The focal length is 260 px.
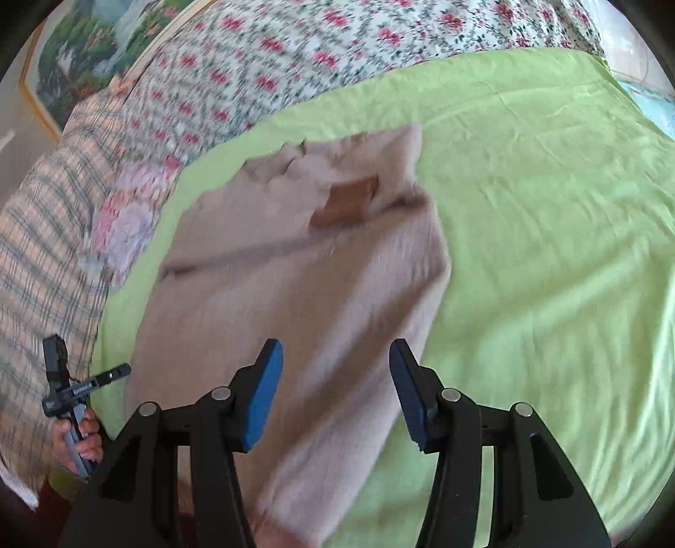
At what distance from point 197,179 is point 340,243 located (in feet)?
1.751

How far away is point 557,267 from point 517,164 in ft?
0.478

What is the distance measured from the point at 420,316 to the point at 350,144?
1.031 ft

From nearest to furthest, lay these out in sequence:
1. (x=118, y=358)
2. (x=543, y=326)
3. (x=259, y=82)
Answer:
(x=543, y=326)
(x=118, y=358)
(x=259, y=82)

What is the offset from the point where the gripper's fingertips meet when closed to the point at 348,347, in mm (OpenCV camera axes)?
(9, 15, 58)

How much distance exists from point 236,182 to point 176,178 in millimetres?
378

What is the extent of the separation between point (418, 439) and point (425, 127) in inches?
15.38

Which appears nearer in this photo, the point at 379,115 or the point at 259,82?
the point at 379,115

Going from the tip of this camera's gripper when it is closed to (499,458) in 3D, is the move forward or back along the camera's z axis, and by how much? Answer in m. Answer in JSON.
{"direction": "back", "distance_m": 0.075}

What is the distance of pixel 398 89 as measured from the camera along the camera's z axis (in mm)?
382

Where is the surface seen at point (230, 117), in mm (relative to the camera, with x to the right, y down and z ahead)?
(-262, -403, 523)

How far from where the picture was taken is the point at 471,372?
0.442ft

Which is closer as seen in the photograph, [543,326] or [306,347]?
[543,326]

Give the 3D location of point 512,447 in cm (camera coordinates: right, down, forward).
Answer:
(5.2, 5.0, 5.0)

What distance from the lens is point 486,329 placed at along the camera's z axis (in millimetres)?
145

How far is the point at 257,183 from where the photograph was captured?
0.424 meters

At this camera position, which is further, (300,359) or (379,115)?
(379,115)

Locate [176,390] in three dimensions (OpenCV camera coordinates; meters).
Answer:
(-0.192, 0.137, 0.251)

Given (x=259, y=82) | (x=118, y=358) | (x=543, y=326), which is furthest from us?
(x=259, y=82)

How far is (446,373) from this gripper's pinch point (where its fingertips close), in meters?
0.074

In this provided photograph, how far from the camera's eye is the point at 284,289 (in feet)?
0.886

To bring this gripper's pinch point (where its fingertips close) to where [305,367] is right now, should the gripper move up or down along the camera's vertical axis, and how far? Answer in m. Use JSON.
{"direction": "down", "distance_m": 0.033}

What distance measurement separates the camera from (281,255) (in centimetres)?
30.0

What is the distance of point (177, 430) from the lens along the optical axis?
60mm

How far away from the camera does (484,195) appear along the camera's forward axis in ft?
0.680

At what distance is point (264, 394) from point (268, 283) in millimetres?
209

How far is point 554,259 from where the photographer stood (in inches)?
5.53
